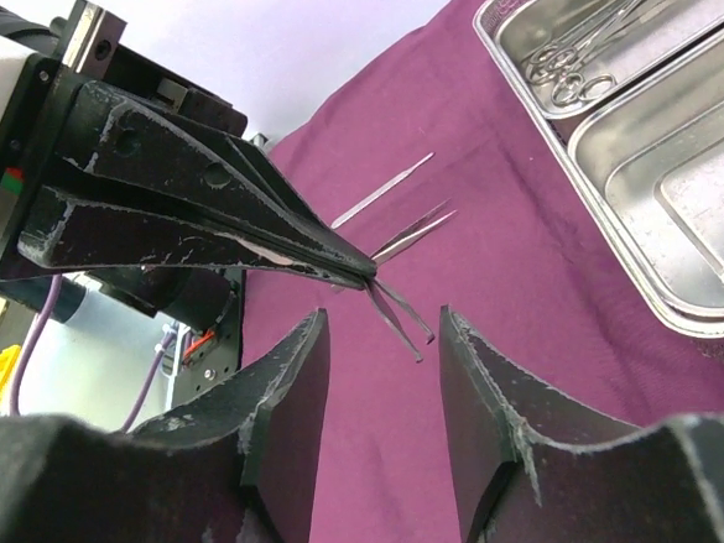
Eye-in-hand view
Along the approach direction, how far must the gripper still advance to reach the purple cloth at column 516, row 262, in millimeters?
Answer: Approximately 152 mm
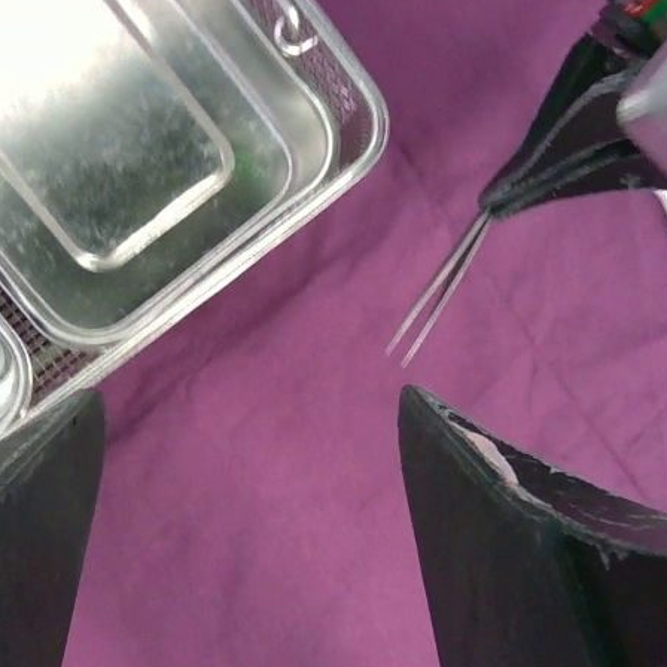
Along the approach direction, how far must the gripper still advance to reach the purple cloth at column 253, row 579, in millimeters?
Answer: Approximately 22 mm
